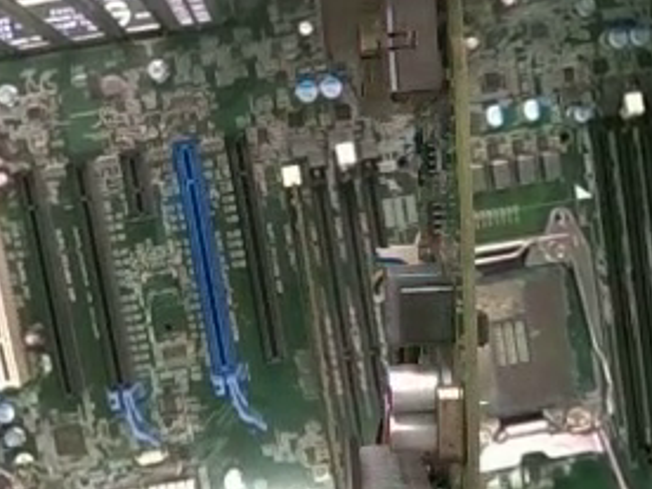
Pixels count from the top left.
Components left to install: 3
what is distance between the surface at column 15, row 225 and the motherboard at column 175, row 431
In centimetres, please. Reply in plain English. The actual distance between the surface at column 15, row 225 and the motherboard at column 175, row 431 is close to 10.2 cm.
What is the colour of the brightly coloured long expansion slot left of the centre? Blue.
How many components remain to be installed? There are 3 components left to install.
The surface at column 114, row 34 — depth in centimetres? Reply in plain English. The estimated depth of the surface at column 114, row 34 from the camera is 35.1 cm.
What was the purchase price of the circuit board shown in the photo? Cannot be determined from the photo.
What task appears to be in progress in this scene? Apparently computer hardware assembly or servicing.
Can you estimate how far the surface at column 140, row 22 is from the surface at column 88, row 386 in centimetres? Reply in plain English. Straight-line distance, the surface at column 88, row 386 to the surface at column 140, row 22: 14.2 cm.
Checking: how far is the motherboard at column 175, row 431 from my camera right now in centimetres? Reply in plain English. The estimated depth of the motherboard at column 175, row 431 from the camera is 37.3 cm.
